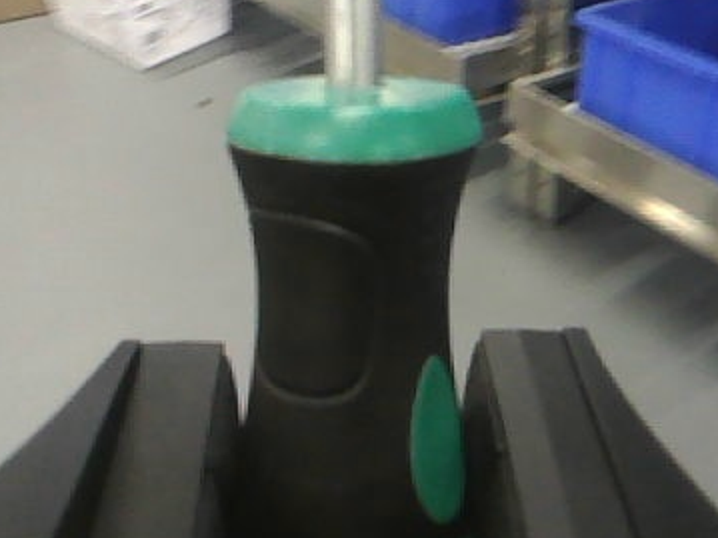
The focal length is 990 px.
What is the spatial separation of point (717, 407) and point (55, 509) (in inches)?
60.48

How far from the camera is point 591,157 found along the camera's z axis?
4.786 ft

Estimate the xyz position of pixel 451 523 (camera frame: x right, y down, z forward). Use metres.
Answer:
(0.010, 0.028, 0.114)

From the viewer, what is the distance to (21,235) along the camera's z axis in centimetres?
196.2

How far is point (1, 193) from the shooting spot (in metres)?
2.09

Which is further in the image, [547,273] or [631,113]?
[547,273]

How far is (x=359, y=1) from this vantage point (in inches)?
4.95

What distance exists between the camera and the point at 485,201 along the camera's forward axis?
1.96 meters

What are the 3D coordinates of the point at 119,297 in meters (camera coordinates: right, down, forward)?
(-0.430, 0.049, 1.796)

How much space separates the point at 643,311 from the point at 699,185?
405 millimetres

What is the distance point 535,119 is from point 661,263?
41.7 cm

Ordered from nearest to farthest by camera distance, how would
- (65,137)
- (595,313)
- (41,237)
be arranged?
(595,313) < (41,237) < (65,137)

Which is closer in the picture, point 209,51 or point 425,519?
point 425,519

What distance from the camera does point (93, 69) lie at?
99.93 inches

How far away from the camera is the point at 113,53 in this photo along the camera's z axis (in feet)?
8.48

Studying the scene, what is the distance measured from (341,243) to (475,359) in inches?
1.05

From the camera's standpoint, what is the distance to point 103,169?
84.28 inches

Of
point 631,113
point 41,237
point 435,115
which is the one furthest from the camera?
point 41,237

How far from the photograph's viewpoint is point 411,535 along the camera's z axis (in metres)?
0.11

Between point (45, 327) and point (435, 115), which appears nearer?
point (435, 115)

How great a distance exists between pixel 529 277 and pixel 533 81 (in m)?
0.38

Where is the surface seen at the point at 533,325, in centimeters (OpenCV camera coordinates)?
(28.1, 8.9, 162.1)

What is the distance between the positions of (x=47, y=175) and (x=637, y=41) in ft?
4.37
